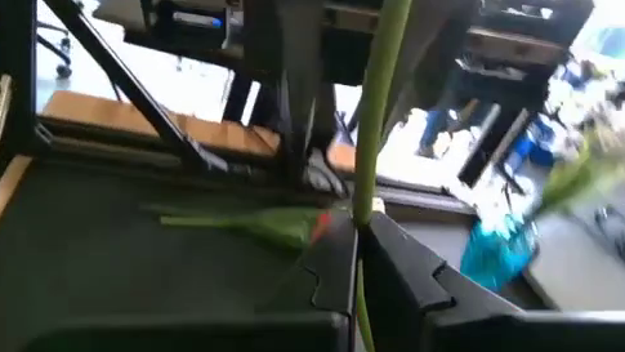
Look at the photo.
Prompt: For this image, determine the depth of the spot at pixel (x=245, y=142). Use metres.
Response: 0.727

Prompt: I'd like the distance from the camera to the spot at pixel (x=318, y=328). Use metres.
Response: 0.036

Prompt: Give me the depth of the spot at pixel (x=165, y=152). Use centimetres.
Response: 61.7

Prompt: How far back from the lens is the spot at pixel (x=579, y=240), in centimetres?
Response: 288.1

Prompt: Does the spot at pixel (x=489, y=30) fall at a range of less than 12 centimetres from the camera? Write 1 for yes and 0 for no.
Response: 0

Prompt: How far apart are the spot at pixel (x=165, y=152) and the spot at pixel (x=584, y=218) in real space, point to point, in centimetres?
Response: 352.3

